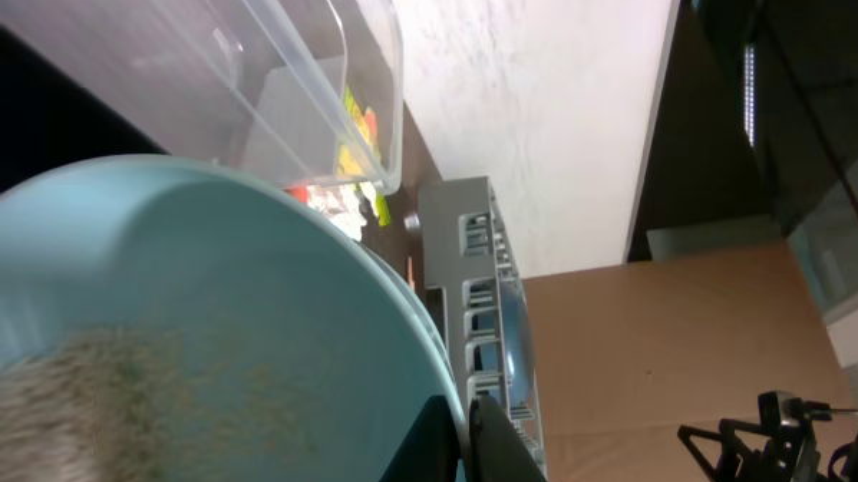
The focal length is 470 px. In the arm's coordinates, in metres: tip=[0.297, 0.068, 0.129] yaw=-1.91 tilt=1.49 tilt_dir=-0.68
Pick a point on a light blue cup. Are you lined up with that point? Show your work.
Light blue cup: at (154, 244)
Where the gripper would land if lowered vertically: (36, 457)
Gap right in the image ≈ -0.026 m (as if seen from straight overhead; perspective puts the point's pixel right of the landing spot)
Gap up in the image ≈ 0.042 m
Image right, in the arm's axes = (cos(yaw), sin(yaw)) = (cos(-1.91), sin(-1.91)) = (-0.333, -0.943)
Image up, in the arm's axes = (-sin(yaw), cos(yaw)) = (0.943, -0.333)
Move = gap right × image right + gap up × image up = -0.026 × (-0.333, -0.943) + 0.042 × (0.943, -0.333) = (0.048, 0.011) m
Goal = tip + move = (0.297, 0.068) + (0.048, 0.011) = (0.345, 0.079) m
Distance to move = √(0.048² + 0.011²) = 0.049 m
Lined up (within 0.02 m)? 0.049 ≥ 0.02, so no
